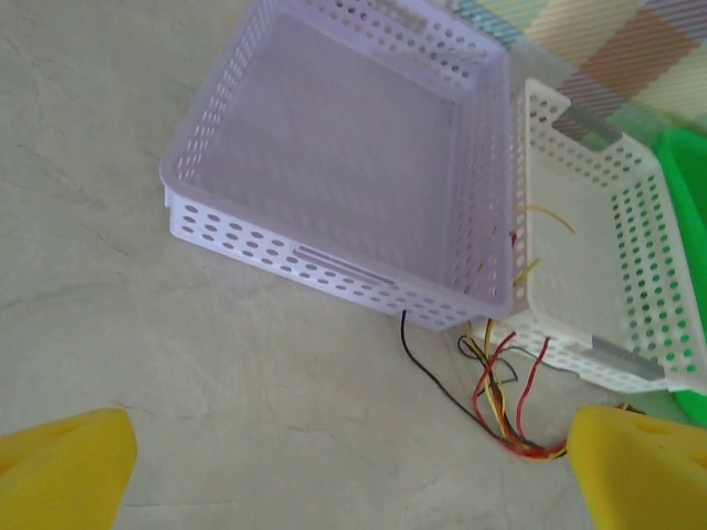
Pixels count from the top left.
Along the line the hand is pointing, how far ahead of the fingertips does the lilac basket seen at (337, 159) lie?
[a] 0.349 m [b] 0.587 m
a
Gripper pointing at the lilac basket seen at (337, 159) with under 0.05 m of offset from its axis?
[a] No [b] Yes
b
